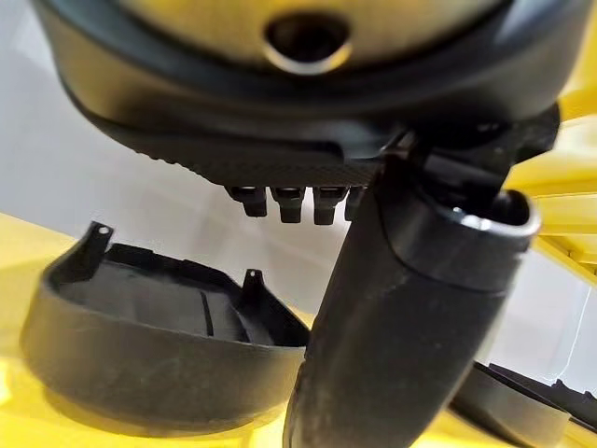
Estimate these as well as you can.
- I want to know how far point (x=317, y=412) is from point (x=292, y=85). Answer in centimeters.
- 8.2 cm
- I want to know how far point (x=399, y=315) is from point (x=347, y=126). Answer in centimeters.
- 4.3 cm
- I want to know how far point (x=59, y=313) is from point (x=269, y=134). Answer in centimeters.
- 11.8 cm
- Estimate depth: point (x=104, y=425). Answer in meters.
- 0.110 m
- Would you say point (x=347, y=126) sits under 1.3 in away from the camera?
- no
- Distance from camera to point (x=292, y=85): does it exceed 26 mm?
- yes
